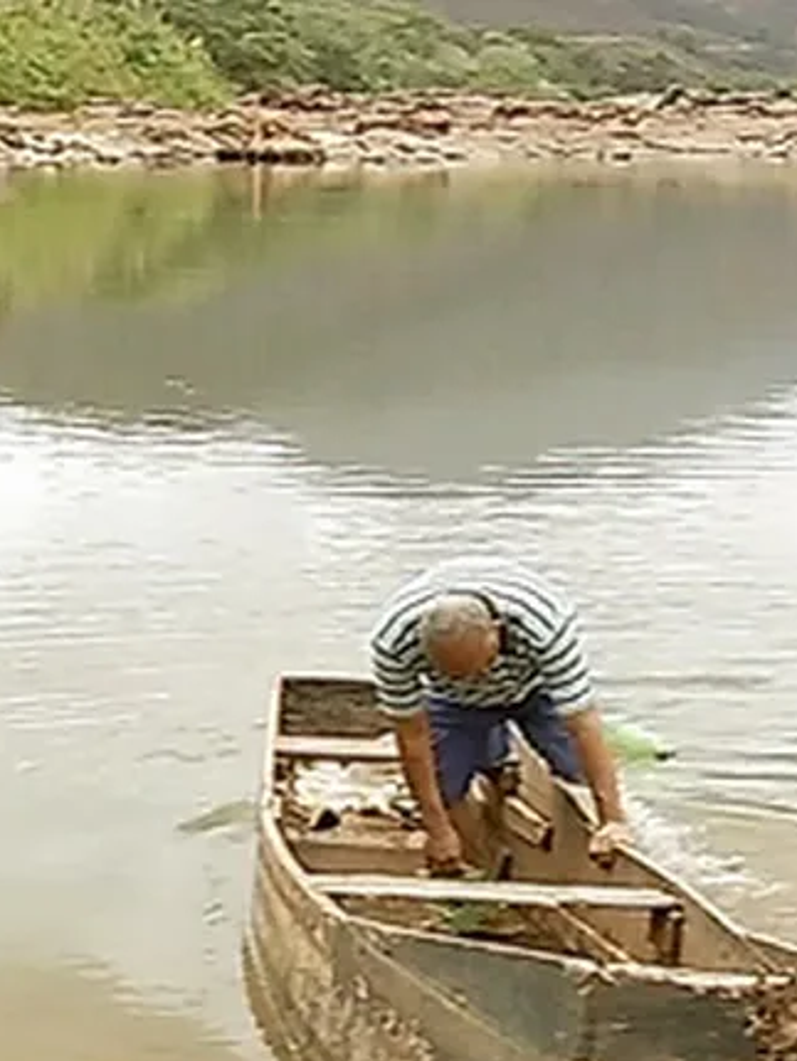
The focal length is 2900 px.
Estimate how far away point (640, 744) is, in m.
12.43
